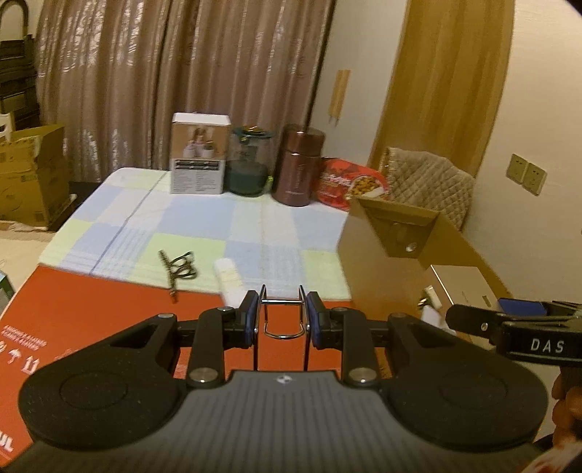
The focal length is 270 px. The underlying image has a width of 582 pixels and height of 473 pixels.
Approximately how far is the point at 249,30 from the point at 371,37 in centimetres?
74.3

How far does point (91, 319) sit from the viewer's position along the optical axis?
0.298 m

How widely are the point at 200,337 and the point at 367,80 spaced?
0.971 metres

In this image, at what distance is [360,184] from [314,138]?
0.590ft

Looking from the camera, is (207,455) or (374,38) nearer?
(207,455)

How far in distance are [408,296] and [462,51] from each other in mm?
873

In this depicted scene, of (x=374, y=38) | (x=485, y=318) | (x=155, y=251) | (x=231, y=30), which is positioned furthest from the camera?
(x=231, y=30)

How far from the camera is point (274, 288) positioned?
436 mm

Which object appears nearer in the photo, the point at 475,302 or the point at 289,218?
the point at 475,302

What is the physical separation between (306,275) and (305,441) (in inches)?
17.39

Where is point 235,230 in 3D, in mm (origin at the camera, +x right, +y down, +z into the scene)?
(-102, -4, 553)

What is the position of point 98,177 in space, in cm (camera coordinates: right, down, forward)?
(-121.3, -35.5, 145.4)

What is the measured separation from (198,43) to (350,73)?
829 mm

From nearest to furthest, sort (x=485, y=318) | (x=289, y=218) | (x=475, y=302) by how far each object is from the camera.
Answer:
(x=485, y=318)
(x=475, y=302)
(x=289, y=218)

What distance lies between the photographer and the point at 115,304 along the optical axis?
333mm

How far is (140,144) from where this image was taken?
1.397m

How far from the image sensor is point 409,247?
1.869ft

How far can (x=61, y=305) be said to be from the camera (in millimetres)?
294

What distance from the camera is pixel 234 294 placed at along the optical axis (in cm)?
38.8

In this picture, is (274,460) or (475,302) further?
(475,302)

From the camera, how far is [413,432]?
39 mm

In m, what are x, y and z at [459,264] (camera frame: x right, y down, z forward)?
(0.333, 0.062, 0.441)

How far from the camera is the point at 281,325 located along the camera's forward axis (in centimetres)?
37.5
